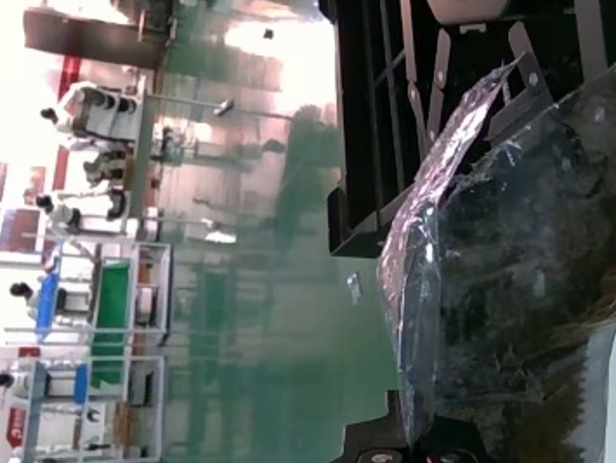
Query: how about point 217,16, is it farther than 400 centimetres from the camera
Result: Yep.
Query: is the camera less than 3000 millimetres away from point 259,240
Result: Nope.
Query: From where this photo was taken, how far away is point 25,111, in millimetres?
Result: Approximately 7799 millimetres.
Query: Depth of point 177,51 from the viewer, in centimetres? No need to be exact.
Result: Approximately 775 centimetres.
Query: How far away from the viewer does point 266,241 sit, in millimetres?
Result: Approximately 4232 millimetres.
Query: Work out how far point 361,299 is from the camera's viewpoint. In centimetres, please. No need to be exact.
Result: Approximately 292 centimetres.
